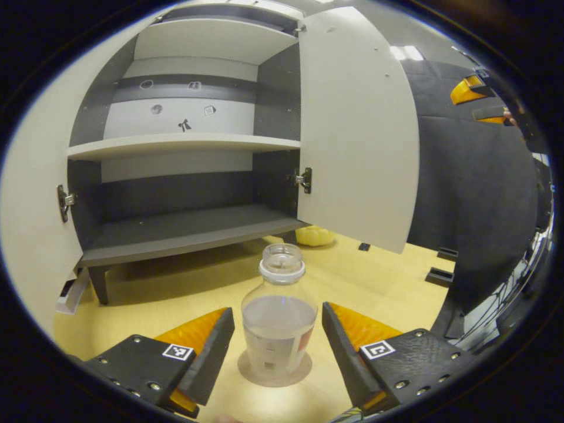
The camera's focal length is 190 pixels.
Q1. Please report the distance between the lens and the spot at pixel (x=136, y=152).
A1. 305 mm

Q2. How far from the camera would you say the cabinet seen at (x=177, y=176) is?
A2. 494 mm

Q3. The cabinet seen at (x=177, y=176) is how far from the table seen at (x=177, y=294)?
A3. 379 mm

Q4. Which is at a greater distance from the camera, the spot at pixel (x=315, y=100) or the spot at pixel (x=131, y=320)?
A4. the spot at pixel (x=315, y=100)

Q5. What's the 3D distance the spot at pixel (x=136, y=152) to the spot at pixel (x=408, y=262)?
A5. 828 mm

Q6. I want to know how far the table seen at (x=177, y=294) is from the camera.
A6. 356 mm

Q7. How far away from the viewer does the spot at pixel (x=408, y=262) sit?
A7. 489 mm

